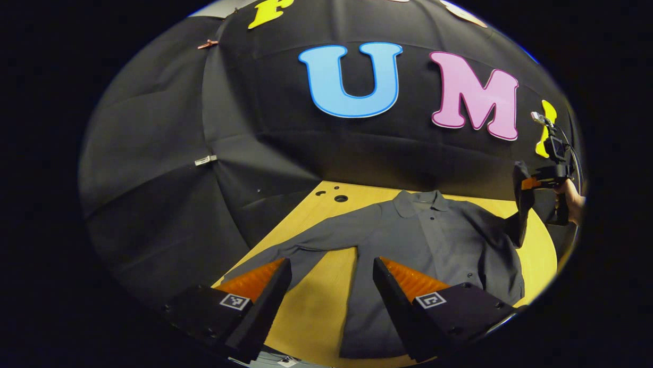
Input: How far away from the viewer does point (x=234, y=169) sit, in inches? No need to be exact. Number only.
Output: 27
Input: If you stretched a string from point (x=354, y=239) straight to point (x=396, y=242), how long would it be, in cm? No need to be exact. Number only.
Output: 12
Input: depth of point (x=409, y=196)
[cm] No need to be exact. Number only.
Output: 60
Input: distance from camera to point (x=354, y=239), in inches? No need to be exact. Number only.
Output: 17
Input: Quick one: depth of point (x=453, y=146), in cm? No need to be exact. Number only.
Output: 45
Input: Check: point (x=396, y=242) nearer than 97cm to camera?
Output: Yes.
